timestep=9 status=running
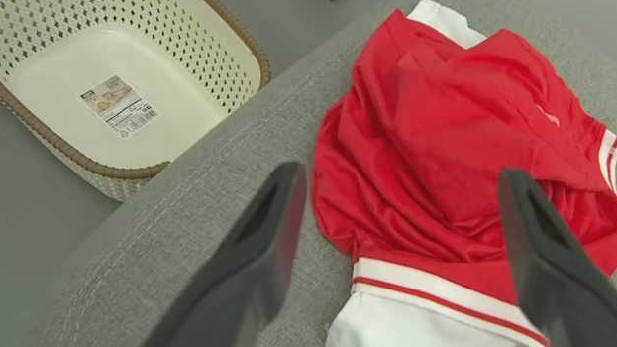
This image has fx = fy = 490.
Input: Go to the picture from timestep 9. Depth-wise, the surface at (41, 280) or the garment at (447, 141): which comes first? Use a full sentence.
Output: Between the surface at (41, 280) and the garment at (447, 141), the one that comes first in depth is the garment at (447, 141).
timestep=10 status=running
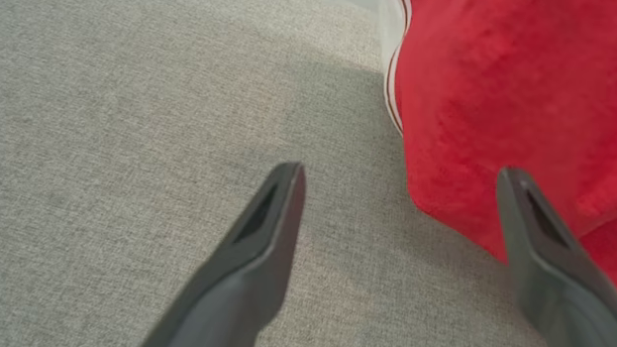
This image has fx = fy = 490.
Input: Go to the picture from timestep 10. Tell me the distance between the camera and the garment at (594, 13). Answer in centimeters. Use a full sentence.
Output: The camera depth at the garment at (594, 13) is 15.2 centimeters.
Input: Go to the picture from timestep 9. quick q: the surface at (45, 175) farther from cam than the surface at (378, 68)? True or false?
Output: True.
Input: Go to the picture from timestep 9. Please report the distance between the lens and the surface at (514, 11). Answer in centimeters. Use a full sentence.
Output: From where the picture was taken, the surface at (514, 11) is about 41.3 centimeters away.
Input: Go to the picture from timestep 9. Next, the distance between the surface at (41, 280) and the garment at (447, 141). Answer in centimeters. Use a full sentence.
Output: The real-world distance between the surface at (41, 280) and the garment at (447, 141) is approximately 51.1 centimeters.
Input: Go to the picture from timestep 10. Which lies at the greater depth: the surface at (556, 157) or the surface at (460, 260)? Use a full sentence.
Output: Between the surface at (556, 157) and the surface at (460, 260), the object deeper in the scene is the surface at (460, 260).
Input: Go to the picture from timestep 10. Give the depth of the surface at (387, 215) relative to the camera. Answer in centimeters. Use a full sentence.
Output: The surface at (387, 215) lies at roughly 27.4 centimeters from the camera.
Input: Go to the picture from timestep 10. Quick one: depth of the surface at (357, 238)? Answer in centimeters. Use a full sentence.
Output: From where the picture was taken, the surface at (357, 238) is about 25.9 centimeters away.
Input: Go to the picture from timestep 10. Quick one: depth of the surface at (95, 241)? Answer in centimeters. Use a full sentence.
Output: The camera is separated from the surface at (95, 241) by 22.6 centimeters.
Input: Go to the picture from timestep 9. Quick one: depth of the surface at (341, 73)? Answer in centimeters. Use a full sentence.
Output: The distance between the lens and the surface at (341, 73) is 34.7 centimeters.
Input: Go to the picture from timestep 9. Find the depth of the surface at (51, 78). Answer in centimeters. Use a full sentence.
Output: The depth of the surface at (51, 78) is 66.2 centimeters.
